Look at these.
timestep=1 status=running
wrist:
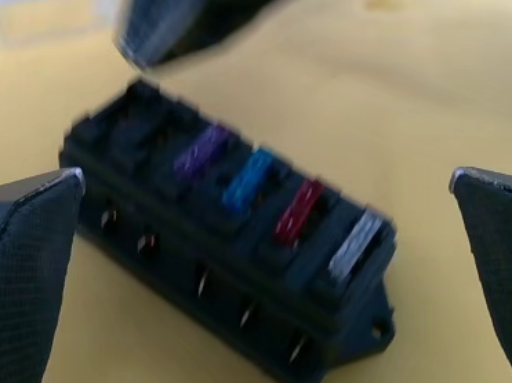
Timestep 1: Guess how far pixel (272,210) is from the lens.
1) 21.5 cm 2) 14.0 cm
2
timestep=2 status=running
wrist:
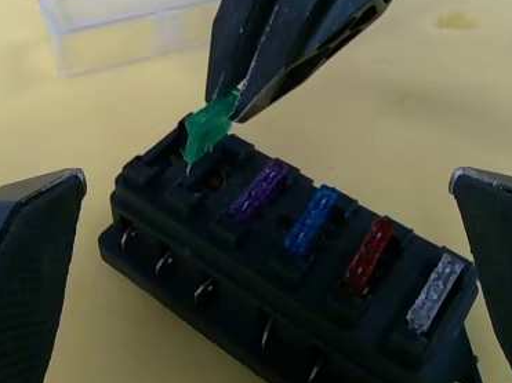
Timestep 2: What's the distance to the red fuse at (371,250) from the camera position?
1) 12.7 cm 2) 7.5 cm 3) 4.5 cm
1
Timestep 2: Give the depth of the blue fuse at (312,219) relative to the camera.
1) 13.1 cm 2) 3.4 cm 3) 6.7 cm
1
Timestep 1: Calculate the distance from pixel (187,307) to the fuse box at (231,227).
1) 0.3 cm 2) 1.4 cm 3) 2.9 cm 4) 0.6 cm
3
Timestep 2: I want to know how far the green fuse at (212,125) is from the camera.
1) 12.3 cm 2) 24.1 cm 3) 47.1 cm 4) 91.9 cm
1
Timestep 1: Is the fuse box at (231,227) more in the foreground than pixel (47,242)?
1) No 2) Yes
1
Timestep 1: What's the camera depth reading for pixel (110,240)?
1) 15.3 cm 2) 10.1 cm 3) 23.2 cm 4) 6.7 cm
1
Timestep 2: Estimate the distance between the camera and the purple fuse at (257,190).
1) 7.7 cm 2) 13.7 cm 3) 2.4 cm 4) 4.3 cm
2
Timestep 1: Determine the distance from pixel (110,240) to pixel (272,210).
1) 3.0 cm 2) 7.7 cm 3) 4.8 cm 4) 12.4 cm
3
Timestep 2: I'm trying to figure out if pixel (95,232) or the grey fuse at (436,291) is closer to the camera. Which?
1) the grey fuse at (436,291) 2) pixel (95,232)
1
